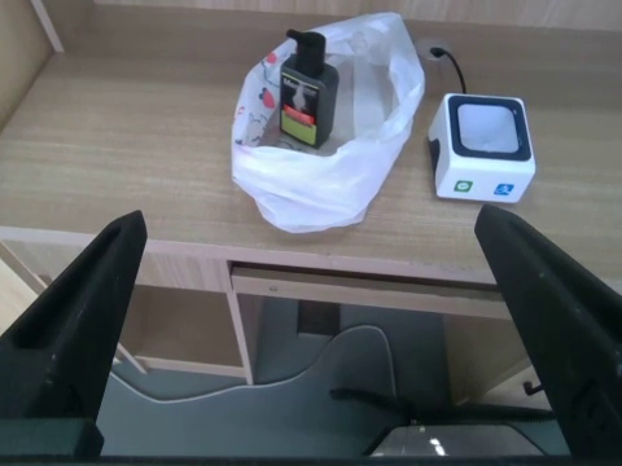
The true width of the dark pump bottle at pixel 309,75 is 6 cm.
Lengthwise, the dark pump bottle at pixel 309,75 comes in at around 13 cm.
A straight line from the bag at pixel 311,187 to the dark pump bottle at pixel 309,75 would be 14 cm long.
